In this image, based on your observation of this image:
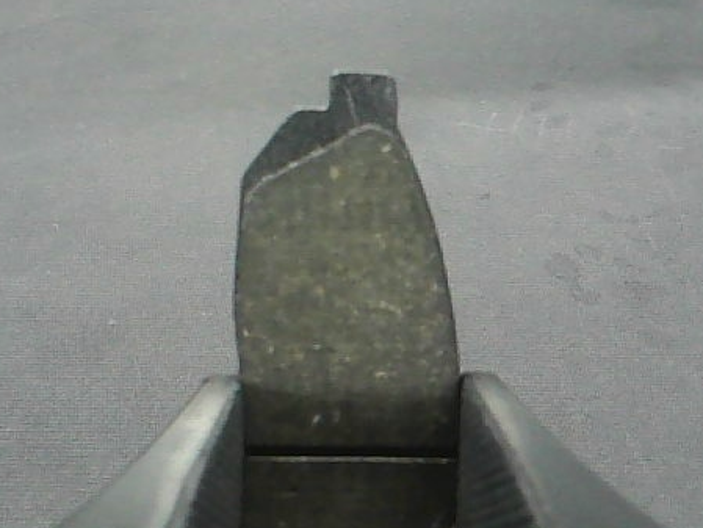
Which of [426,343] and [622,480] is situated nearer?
[426,343]

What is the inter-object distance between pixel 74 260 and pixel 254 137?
0.556 ft

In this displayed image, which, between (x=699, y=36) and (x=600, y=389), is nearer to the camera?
(x=600, y=389)

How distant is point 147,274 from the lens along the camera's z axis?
0.49 metres

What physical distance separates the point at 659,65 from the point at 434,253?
57.6 cm

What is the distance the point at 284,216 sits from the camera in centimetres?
12.7

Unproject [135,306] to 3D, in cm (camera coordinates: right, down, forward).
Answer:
(-13.1, 2.6, 46.9)

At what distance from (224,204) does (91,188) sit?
0.346 feet

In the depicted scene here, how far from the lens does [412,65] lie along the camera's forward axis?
66.3cm

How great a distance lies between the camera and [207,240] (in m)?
0.51

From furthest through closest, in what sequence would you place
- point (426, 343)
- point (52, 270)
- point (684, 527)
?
point (52, 270)
point (684, 527)
point (426, 343)

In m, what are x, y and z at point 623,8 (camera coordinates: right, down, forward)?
(0.249, -0.234, 0.705)

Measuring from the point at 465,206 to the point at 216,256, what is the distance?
16.7cm

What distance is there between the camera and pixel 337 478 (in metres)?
0.12

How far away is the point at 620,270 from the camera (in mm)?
458

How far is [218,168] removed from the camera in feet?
1.87

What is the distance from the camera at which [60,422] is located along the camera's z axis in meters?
0.41

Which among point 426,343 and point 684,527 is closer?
point 426,343

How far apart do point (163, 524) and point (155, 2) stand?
31.62 inches

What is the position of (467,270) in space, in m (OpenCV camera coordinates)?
(0.070, 0.004, 0.469)

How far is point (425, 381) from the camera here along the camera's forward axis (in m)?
0.12

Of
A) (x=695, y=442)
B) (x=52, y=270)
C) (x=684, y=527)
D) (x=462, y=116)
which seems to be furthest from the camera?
(x=462, y=116)

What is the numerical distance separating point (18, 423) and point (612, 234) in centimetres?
36.0
